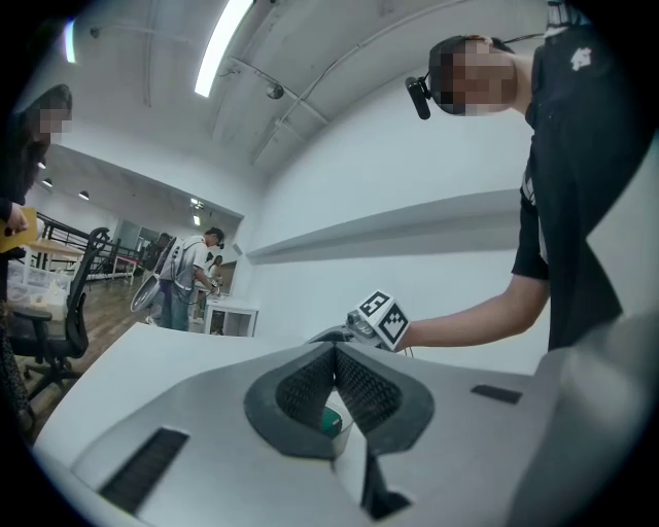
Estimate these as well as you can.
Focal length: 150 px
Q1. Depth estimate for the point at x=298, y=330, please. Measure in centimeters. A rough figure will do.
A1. 111

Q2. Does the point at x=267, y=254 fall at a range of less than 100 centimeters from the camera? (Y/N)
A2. N

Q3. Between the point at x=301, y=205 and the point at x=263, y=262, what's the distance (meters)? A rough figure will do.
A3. 1.08

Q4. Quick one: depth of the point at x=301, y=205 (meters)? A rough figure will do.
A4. 1.28

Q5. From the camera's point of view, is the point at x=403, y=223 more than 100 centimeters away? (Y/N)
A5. N

